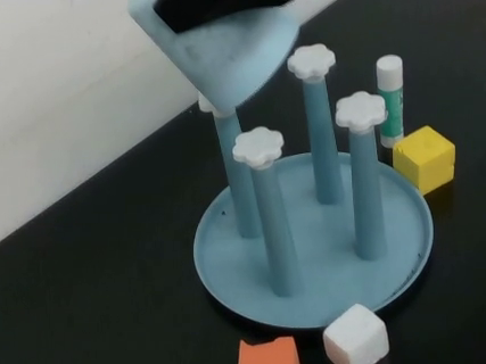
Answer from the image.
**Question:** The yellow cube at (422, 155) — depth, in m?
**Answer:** Its depth is about 0.571 m.

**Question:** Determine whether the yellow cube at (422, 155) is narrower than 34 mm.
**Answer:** no

